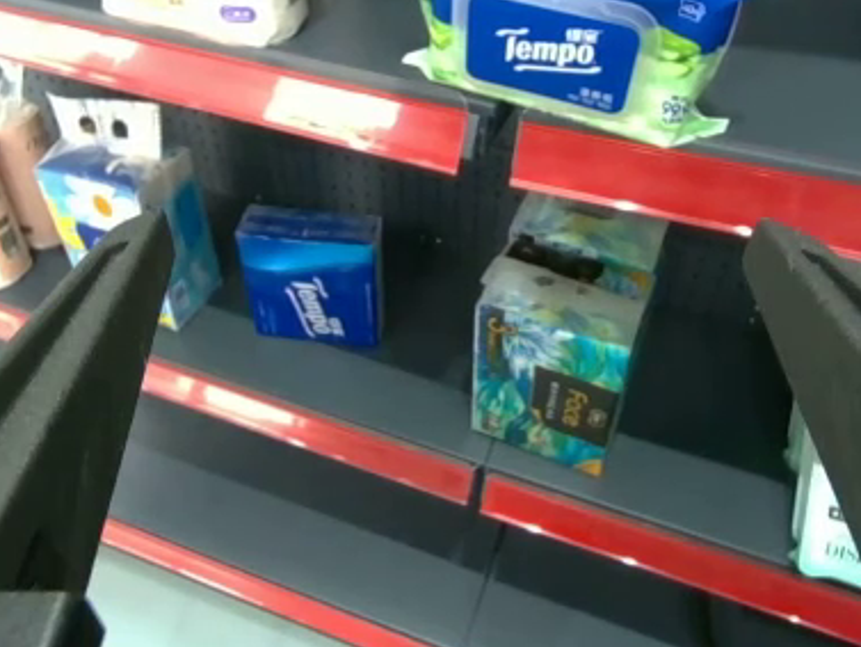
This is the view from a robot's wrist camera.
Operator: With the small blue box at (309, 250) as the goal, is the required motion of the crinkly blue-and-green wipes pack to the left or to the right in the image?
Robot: left
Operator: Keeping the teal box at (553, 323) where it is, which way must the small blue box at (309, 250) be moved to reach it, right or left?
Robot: right
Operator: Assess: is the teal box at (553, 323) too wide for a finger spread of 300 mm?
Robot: no
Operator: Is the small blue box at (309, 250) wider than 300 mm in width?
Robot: no
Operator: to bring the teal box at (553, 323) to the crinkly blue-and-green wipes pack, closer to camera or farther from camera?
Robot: closer
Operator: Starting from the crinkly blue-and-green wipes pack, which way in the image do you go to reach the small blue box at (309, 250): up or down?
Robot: down
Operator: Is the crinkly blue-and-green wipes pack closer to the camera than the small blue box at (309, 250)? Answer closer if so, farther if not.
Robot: closer
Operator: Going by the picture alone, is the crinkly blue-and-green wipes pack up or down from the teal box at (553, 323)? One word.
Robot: up
